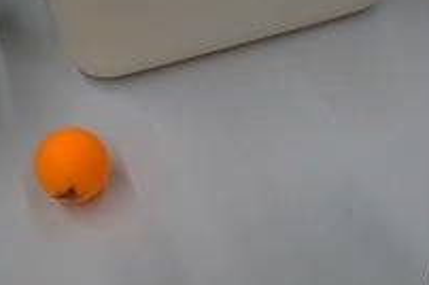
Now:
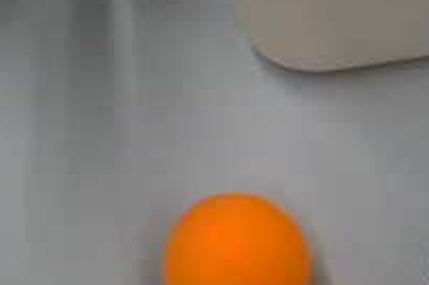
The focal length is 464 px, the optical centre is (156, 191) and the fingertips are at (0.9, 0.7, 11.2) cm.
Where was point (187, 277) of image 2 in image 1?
[44, 166]
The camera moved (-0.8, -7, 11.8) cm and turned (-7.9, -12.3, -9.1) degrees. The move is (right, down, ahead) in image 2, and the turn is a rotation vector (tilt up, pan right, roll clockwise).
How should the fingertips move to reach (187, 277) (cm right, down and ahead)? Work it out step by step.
Same point in image 1: (44, 166)
Lens distortion: small
Corrected for the turn = (44, 166) rotated by (7.9, 12.3, 9.1) degrees = (155, 93)
Parallax in y = 93 - 277 = -184 px
Pixels from centre = 93 - 191 = -98 px
Depth = (focal length * move down - pixels from centre * move ahead) / parallax = (464 * (-7) - (-98) * 11.8) / (-184) = (-3248 - (-1156.4)) / (-184) = -2091.6 / (-184) = 11.4 cm
Right of the camera = (x - centre x) * depth / focal length = (187 - 156) * 11.4 / 464 = 0.8 cm
Down from the camera = (y - centre y) * depth / focal length = (277 - 191) * 11.4 / 464 = 2.1 cm
From the fingertips = (right, down, depth) - fingertips = (0.8, 2.1, 11.4) - (0.9, 0.7, 11.2) = (-0.1, 1.4, 0.2) cm
Would closing now pinch that exact spot? maybe
